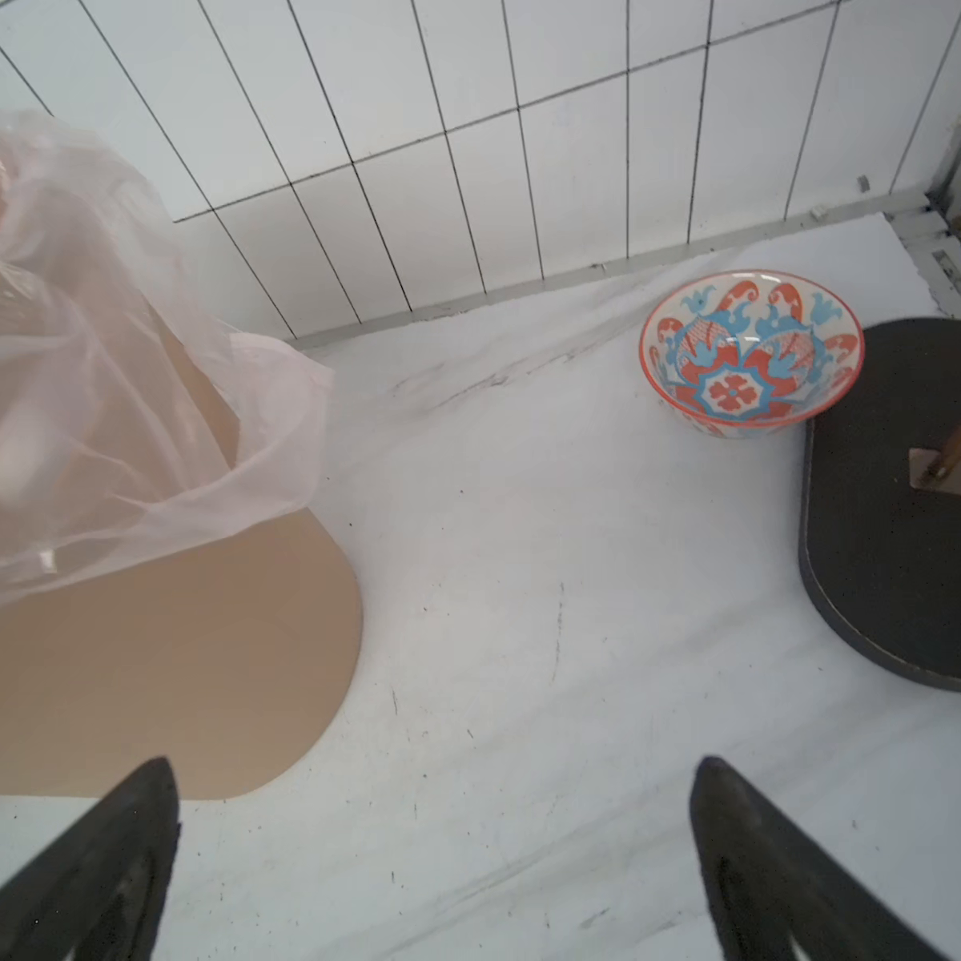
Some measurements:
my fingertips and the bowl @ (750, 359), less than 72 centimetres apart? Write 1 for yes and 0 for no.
1
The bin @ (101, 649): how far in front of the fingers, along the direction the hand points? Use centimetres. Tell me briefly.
Around 8 centimetres to go.
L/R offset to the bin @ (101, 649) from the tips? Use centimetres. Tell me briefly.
About 12 centimetres left, I think.
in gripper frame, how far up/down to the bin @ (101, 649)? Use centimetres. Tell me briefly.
It's 5 centimetres down.
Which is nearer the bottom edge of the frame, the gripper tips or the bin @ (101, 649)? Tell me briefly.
The gripper tips are nearer the bottom of the frame than the bin @ (101, 649).
